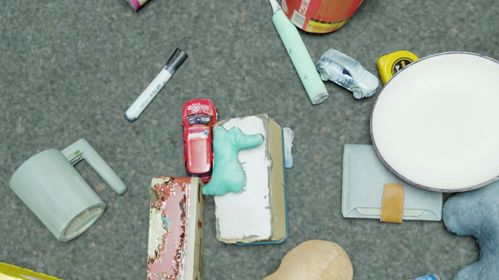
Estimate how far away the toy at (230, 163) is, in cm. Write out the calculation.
Edges: (235, 126), (222, 195)
True size ≈ 8.8 cm
Apparent size = √((235 − 222)² + (195 − 126)²) = 70 px
Focal length ≈ 510 px
Distance = focal length × true size / apparent size = 510 × 8.8 / 70 = 64.1 cm
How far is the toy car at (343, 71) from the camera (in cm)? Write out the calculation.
Edges: (319, 59), (376, 91)
True size ≈ 9.0 cm
Apparent size = √((376 − 319)² + (91 − 59)²) = 65 px
Distance = focal length × true size / apparent size = 510 × 9.0 / 65 = 70.6 cm
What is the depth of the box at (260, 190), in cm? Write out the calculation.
Edges: (246, 116), (252, 243)
True size ≈ 17.1 cm
Apparent size = √((252 − 246)² + (243 − 116)²) = 127 px
Distance = focal length × true size / apparent size = 510 × 17.1 / 127 = 68.7 cm
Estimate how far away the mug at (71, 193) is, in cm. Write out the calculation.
Edges: (37, 153), (97, 219)
True size ≈ 12.6 cm
Apparent size = √((97 − 37)² + (219 − 153)²) = 89 px
Distance = focal length × true size / apparent size = 510 × 12.6 / 89 = 72.2 cm
